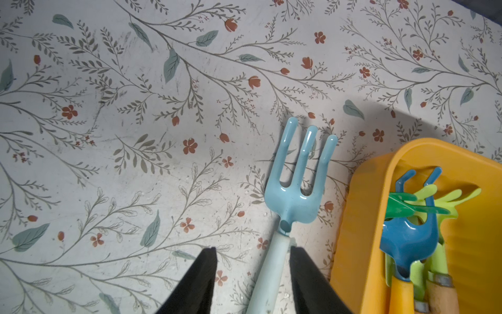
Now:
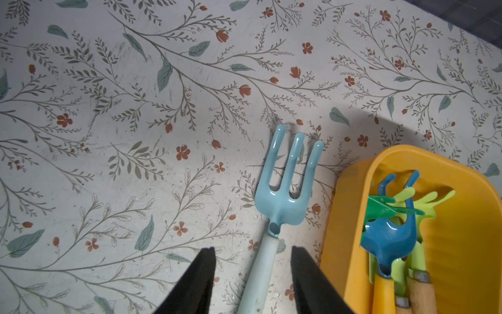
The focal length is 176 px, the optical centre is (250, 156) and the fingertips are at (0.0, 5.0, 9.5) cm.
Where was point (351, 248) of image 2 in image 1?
[371, 248]
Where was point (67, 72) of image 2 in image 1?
[72, 63]
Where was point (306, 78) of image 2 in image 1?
[319, 69]
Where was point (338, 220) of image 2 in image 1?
[354, 219]
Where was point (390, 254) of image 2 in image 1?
[408, 255]
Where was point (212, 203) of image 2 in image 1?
[220, 199]
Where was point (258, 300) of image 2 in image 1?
[269, 301]
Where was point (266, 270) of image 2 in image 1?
[276, 269]
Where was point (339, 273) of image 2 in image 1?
[356, 275]
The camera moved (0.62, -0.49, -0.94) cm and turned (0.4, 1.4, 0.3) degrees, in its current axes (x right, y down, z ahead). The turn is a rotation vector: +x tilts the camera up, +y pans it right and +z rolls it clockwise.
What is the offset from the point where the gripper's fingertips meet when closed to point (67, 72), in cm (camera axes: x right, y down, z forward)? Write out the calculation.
Match in image 1: (72, 63)
Lens distortion: small
Without the rotation = (72, 63) rotated by (-0.4, -1.4, -0.3) degrees = (63, 63)
Parallax in y = 63 - 72 = -9 px, too small to triangulate
Depth ≈ 19.6 cm
Right of the camera ≈ -20.5 cm
Down from the camera ≈ -8.8 cm
Offset = (right, down, depth) - fingertips = (-20.5, -8.8, 19.6) - (0.0, 5.0, 9.5) = (-20.5, -13.8, 10.1) cm
If I closed now, would that point be between the fingertips? no
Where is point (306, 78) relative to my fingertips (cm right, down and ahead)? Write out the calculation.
Match in image 1: (319, 69)
Lens distortion: small
Without the rotation = (319, 69) rotated by (-0.4, -1.4, -0.3) degrees = (313, 71)
Parallax in x = 313 - 306 = 7 px, too small to triangulate
Depth ≈ 23.9 cm
Right of the camera ≈ 7.6 cm
Down from the camera ≈ -9.9 cm
Offset = (right, down, depth) - fingertips = (7.6, -9.9, 23.9) - (0.0, 5.0, 9.5) = (7.6, -14.9, 14.4) cm
If I closed now, would that point be between the fingertips? no
